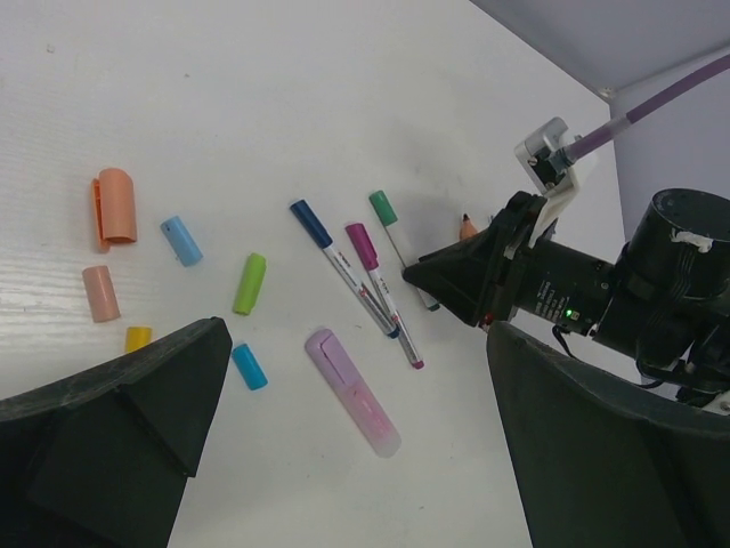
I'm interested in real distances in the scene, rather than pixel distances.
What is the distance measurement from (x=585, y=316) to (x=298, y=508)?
24.0cm

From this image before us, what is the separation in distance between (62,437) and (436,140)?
0.441 metres

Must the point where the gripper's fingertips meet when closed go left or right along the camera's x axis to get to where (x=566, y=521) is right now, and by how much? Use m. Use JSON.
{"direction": "right", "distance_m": 0.044}

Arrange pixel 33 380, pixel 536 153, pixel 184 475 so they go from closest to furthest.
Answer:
pixel 184 475, pixel 33 380, pixel 536 153

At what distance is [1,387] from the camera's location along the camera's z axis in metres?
0.217

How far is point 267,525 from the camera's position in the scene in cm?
29.4

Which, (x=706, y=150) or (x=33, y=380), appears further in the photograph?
(x=706, y=150)

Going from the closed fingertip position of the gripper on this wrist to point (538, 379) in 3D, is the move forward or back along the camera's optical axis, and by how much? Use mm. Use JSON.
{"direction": "back", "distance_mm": 46}

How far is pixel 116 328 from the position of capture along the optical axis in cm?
25.2

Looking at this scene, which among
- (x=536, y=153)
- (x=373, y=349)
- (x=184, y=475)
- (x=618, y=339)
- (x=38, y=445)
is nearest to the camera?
(x=38, y=445)

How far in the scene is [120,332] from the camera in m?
0.253

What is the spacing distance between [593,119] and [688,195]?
571 mm

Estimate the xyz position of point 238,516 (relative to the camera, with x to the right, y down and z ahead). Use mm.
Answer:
(-84, 152, 283)

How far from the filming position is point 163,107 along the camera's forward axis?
0.286m

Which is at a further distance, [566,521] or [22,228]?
[22,228]

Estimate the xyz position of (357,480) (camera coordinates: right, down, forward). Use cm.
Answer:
(-1.0, 15.6, 34.5)

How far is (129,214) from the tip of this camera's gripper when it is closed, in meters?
0.173

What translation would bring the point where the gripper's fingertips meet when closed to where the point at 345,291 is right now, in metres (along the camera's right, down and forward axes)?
(-0.015, -0.005, 0.211)

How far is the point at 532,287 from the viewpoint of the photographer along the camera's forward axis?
318mm

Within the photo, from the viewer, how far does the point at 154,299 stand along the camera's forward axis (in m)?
0.267

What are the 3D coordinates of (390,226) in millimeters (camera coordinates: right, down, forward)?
(19, -46, 404)

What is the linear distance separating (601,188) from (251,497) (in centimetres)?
69.2

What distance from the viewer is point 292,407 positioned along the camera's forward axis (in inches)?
12.51

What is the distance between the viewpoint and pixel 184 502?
263 millimetres

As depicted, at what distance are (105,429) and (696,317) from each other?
1.012ft

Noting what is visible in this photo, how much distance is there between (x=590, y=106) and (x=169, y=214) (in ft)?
2.375

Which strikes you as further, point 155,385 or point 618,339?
point 618,339
